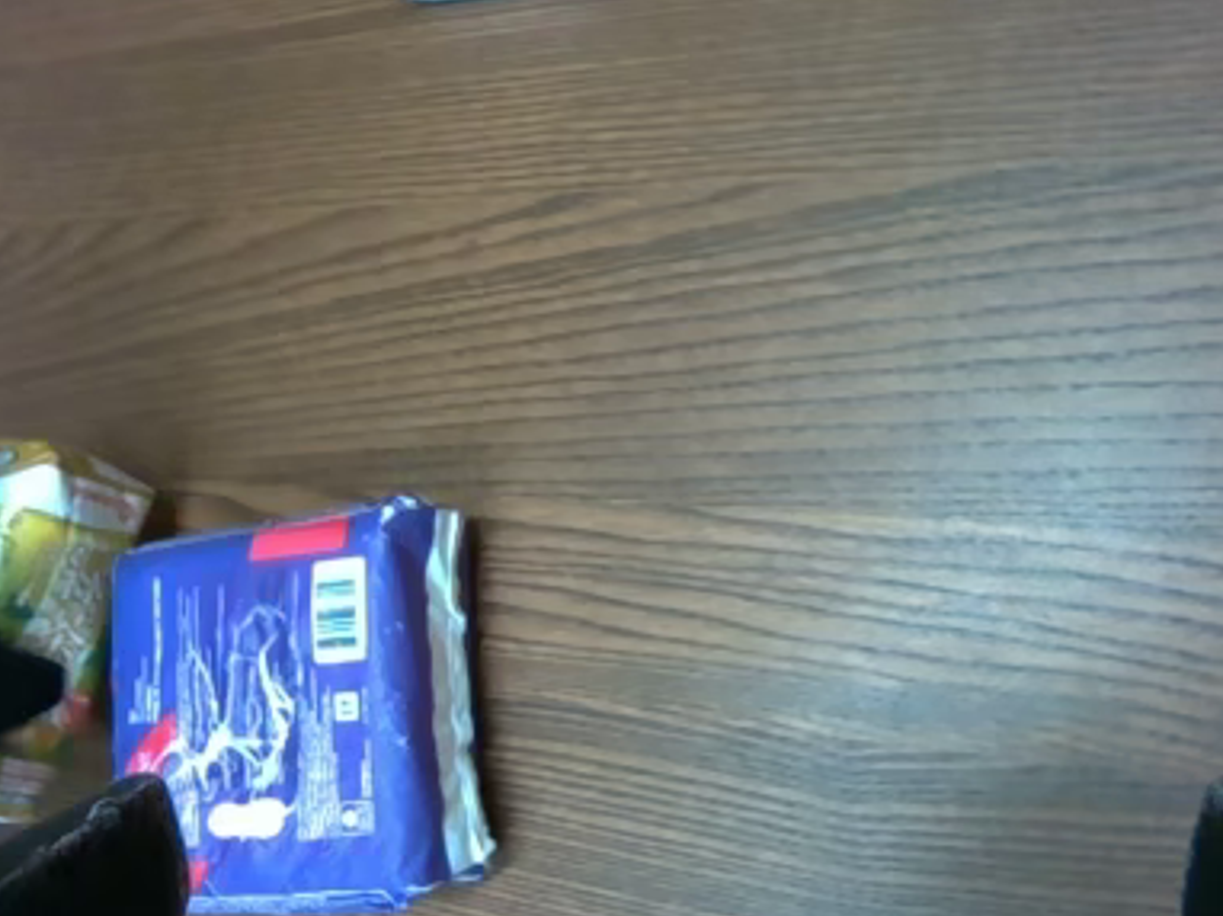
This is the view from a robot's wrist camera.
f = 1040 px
> Give me the depth of the purple packet at (292,709). I need it in inches.
roughly 13.1 in
> Measured side to side, is the purple packet at (292,709) larger than 2 in? Reply YES or NO.
YES
> What depth would a depth sensor at the camera report for the green packet at (52,510)? I need it in inches.
roughly 15.0 in
